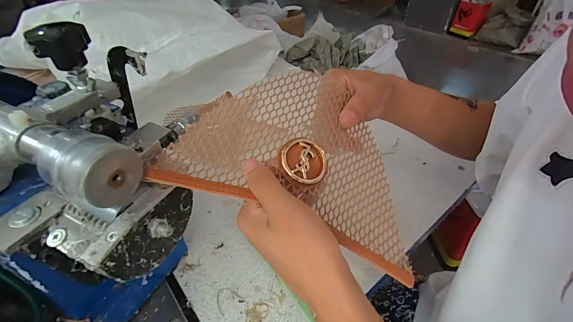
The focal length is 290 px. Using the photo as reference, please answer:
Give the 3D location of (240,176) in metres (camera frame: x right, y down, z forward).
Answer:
(-0.038, 0.013, 0.236)

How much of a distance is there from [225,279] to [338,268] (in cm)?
21.1

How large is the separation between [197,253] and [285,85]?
0.847 feet

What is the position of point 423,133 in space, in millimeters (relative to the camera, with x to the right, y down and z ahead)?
(191, -39, 397)

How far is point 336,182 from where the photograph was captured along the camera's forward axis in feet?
0.871

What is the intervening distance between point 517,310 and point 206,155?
11.44 inches

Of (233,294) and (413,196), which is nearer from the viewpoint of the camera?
(233,294)

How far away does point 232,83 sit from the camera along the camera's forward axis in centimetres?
74.1

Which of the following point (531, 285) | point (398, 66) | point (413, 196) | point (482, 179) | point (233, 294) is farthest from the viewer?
point (398, 66)

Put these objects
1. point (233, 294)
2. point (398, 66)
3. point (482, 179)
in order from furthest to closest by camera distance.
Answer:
point (398, 66), point (482, 179), point (233, 294)

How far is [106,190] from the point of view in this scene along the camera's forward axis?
0.564ft

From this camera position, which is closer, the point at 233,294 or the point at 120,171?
the point at 120,171

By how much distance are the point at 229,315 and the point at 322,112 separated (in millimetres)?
253

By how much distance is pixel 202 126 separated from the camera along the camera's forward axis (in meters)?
0.245

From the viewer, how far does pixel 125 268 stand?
0.190 meters

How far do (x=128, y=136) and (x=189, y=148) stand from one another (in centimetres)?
6.4

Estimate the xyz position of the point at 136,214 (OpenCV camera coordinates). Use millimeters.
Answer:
(-99, 36, 189)

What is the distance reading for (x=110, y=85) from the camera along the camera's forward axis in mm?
244

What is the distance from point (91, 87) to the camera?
233 mm

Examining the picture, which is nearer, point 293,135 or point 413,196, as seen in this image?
point 293,135

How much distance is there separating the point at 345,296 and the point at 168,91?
0.603 meters

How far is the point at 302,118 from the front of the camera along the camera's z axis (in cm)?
27.2

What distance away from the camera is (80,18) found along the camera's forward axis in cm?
53.4
